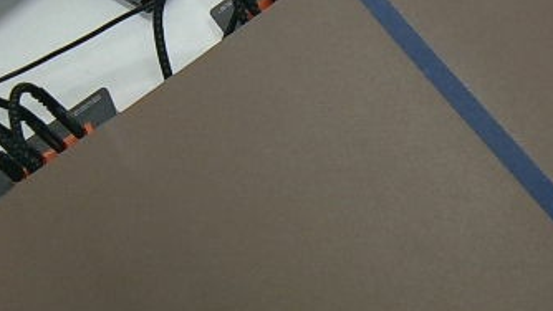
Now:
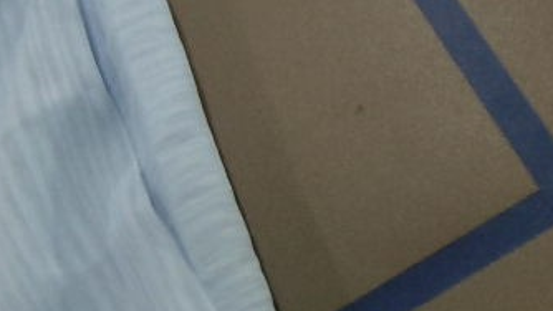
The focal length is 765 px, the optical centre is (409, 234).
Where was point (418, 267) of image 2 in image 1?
out of view
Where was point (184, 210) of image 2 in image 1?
out of view
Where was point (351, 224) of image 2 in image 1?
out of view
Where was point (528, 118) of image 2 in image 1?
out of view
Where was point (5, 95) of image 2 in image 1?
out of view
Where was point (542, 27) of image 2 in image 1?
out of view
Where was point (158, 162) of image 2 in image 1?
out of view
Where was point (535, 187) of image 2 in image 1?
out of view
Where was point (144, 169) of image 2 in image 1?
out of view
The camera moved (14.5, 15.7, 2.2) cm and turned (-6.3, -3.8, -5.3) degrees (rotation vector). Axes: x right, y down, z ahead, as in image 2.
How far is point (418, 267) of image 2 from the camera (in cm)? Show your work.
Match in image 1: out of view, so can't triangulate
Estimated depth ≈ 19.0 cm
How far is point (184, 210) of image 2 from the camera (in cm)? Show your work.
Match in image 1: out of view, so can't triangulate
Estimated depth ≈ 19.6 cm
